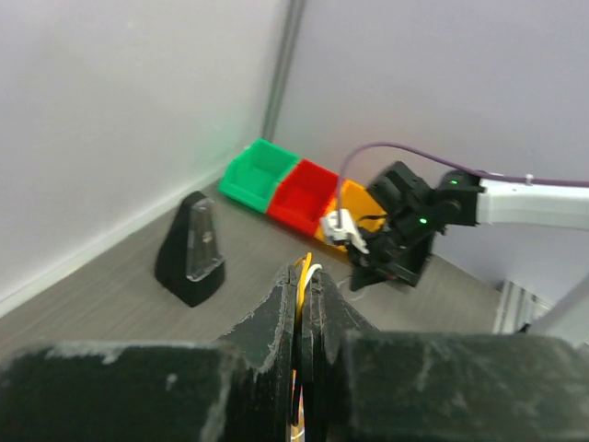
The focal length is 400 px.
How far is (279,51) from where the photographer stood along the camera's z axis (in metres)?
0.962

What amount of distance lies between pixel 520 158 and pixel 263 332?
889 mm

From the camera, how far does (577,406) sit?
30 mm

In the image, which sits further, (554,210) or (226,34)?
(226,34)

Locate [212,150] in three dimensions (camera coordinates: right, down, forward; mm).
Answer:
(-194, -167, 953)

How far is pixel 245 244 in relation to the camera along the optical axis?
849mm

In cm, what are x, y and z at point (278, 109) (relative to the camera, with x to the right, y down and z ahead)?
(-4.2, -29.9, 106.9)

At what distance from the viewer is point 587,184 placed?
1.592 feet

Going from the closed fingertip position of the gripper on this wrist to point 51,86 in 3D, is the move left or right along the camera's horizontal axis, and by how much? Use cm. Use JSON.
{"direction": "left", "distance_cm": 32.6}

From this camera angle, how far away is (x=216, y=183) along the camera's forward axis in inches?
38.24

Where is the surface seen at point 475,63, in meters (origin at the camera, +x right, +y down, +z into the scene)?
(0.361, -0.315, 0.773)

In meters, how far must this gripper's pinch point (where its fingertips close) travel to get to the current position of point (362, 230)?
0.510

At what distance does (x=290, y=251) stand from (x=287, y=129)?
392 mm

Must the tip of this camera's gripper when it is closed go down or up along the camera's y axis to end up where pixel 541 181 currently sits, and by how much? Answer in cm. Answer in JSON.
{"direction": "up", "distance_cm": 7.2}

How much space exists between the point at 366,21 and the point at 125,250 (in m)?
0.683

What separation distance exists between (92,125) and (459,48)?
0.687 metres

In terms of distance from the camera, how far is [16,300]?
0.650 meters

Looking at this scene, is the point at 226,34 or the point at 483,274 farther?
the point at 483,274

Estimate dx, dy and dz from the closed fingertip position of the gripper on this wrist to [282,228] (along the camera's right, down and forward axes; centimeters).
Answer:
(-2.9, -0.1, 76.0)

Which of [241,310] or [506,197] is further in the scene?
[241,310]

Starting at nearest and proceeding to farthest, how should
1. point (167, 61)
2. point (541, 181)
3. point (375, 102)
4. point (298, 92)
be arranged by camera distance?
1. point (541, 181)
2. point (167, 61)
3. point (375, 102)
4. point (298, 92)

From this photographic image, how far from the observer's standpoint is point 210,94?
83.3 cm

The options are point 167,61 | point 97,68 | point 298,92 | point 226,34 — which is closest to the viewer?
point 97,68

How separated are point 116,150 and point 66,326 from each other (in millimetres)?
298

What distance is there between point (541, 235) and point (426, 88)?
0.417 m

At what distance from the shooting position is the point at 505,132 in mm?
803

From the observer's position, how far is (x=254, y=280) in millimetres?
786
